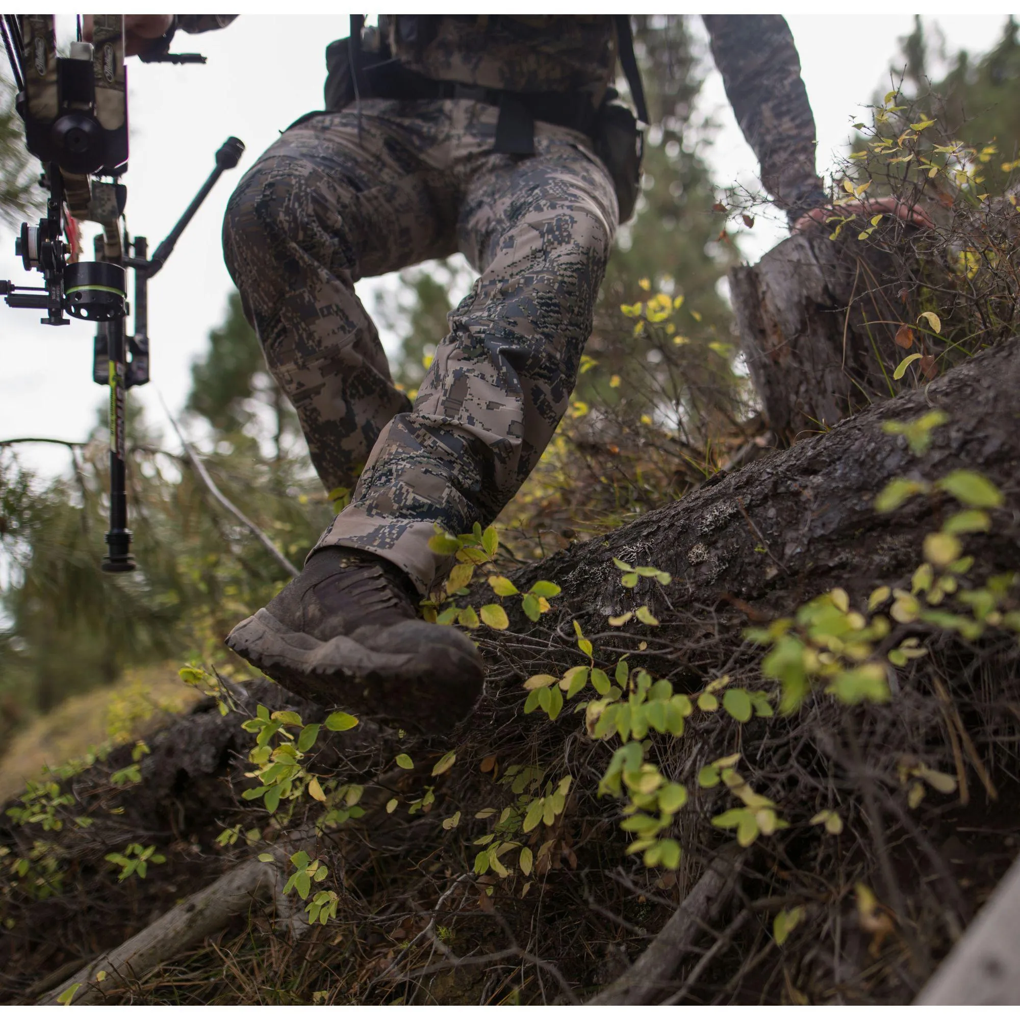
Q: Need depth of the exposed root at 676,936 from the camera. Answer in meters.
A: The camera is 1.132 metres from the exposed root at 676,936.
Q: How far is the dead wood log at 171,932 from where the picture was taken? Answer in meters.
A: Estimated at 1.581 metres.
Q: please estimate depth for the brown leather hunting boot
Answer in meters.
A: The camera is 1.164 metres from the brown leather hunting boot.
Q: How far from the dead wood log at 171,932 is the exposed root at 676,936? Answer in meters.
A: It's about 0.786 metres.
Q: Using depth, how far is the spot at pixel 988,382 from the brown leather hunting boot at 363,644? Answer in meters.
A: 0.679 metres or so.
